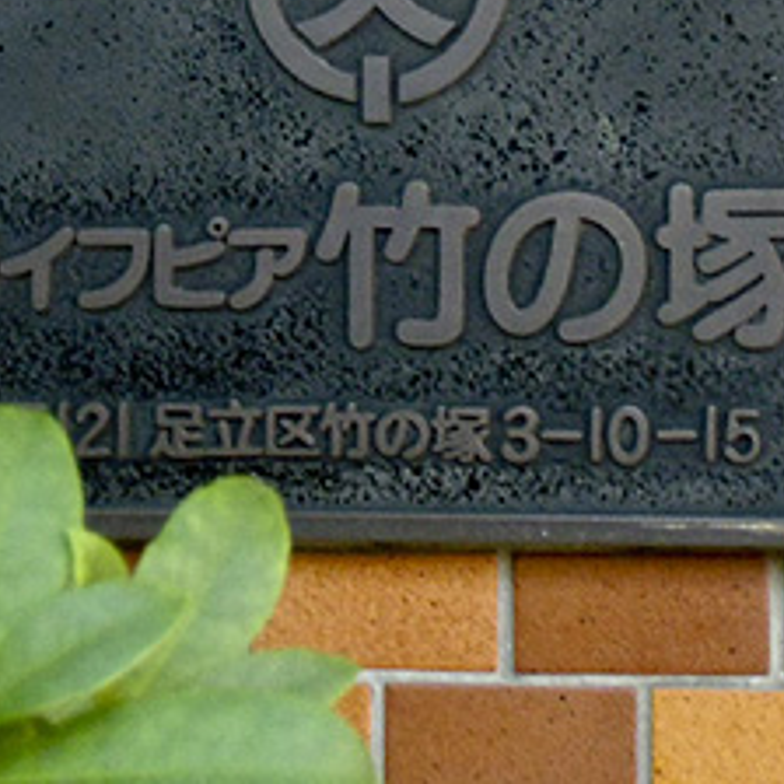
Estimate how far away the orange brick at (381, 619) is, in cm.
128.0
